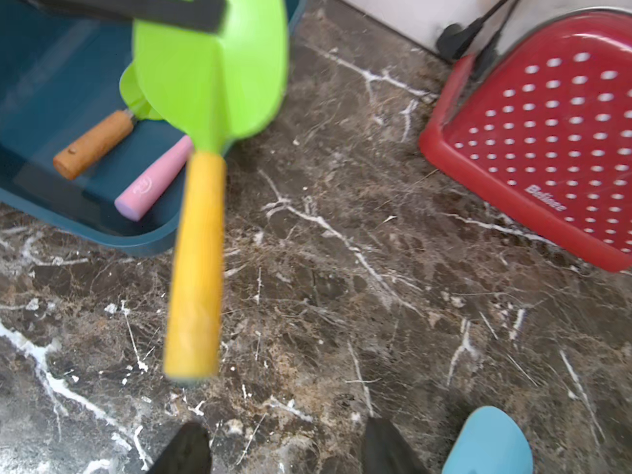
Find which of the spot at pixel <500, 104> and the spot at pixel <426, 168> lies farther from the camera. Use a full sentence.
In this photo, of the spot at pixel <500, 104> and the spot at pixel <426, 168>, the more distant one is the spot at pixel <426, 168>.

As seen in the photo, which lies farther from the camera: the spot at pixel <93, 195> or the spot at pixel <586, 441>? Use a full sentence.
Between the spot at pixel <93, 195> and the spot at pixel <586, 441>, the one lying at greater depth is the spot at pixel <586, 441>.

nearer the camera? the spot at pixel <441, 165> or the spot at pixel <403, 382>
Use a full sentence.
In the depth comparison of the spot at pixel <441, 165> and the spot at pixel <403, 382>, the closer one is the spot at pixel <403, 382>.

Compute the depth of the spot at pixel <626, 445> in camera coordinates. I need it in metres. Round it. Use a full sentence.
The range from the camera to the spot at pixel <626, 445> is 0.36 m.

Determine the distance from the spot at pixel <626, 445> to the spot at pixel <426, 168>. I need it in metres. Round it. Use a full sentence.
The distance from the spot at pixel <626, 445> to the spot at pixel <426, 168> is 0.34 m.

